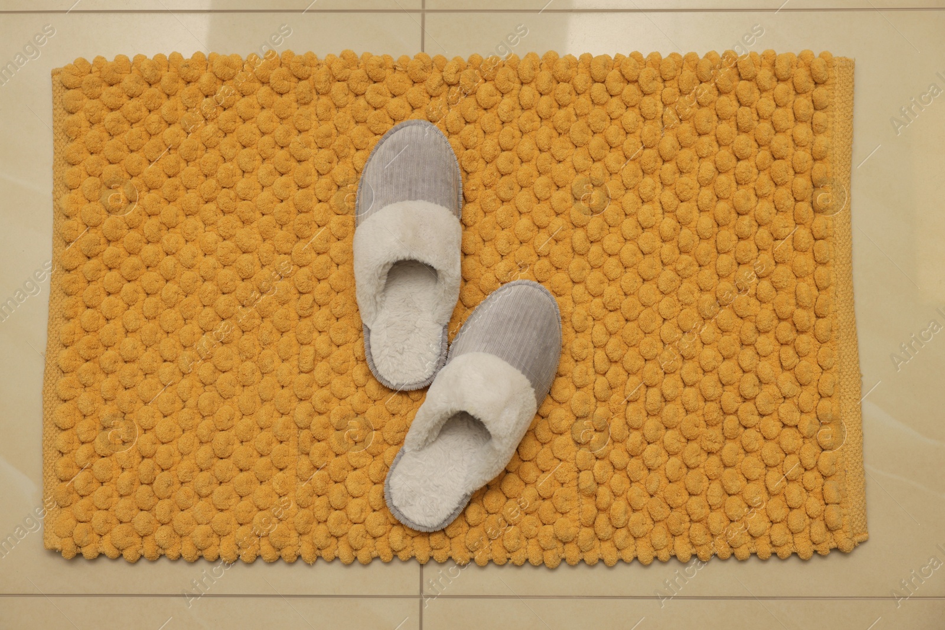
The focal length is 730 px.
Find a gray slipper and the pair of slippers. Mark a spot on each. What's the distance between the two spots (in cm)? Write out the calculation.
Gray slipper: at (407, 252), depth ≈ 68.7 cm
Pair of slippers: at (420, 321), depth ≈ 72.0 cm
Gap in the image plane ≈ 6.5 cm
Depth gap = 72.0 - 68.7 = 3.3 cm
Straight-line distance = √(gap in the image plane² + depth gap²) = √(6.5² + 3.3²) = 7.3 cm
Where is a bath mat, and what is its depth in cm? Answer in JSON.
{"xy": [554, 204], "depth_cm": 73.6}
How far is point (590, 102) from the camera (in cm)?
74.4
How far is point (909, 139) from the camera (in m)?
0.757
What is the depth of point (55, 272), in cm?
73.9
